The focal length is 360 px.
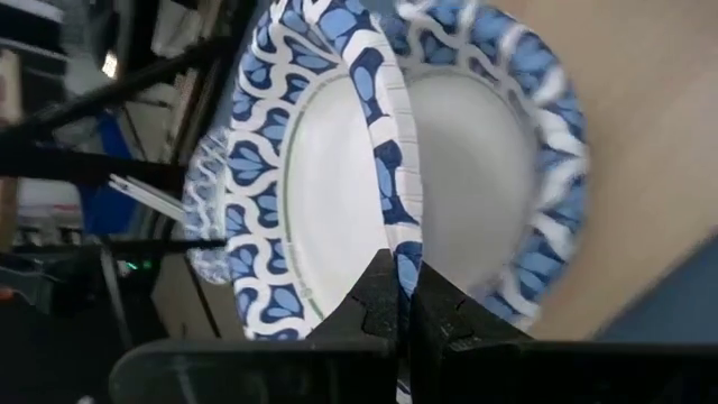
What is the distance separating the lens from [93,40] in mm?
678

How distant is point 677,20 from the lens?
0.476ft

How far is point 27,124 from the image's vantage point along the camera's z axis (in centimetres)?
40.8

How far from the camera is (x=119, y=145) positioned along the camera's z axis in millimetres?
2005

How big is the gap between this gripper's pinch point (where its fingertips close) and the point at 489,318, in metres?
0.046

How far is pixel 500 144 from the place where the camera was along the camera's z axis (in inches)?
5.85

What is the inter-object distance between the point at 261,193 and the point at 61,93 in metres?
2.916

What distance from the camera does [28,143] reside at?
1.381 feet

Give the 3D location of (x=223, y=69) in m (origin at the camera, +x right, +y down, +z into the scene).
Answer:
(-0.190, -0.187, 0.494)

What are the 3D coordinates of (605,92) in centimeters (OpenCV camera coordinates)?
(11.0, -5.0, 16.0)

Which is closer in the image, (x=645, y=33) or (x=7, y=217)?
(x=645, y=33)

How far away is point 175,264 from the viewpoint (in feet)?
8.944

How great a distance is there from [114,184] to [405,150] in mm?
558

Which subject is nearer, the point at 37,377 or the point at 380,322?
the point at 380,322

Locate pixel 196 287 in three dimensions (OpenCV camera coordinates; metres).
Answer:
(-1.119, 0.566, 2.442)

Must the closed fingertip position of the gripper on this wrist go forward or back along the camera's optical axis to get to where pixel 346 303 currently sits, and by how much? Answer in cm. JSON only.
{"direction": "back", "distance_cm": 3.8}

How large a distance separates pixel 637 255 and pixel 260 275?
172 mm

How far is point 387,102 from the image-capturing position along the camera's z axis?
0.274 ft

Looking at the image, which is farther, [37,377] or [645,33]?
[37,377]

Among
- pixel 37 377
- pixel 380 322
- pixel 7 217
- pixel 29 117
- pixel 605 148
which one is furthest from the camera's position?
pixel 37 377

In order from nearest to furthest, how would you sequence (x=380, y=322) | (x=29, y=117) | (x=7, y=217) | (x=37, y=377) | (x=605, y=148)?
1. (x=380, y=322)
2. (x=605, y=148)
3. (x=29, y=117)
4. (x=7, y=217)
5. (x=37, y=377)

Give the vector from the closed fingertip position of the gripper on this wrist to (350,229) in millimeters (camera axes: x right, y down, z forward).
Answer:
(-15, -7, 54)

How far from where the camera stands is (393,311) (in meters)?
0.068

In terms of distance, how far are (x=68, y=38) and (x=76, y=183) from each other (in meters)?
0.711

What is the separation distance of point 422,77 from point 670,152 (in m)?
0.105

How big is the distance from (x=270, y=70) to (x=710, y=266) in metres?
0.207

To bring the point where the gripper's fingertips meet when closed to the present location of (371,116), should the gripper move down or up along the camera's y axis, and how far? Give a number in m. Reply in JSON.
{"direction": "up", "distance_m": 0.040}
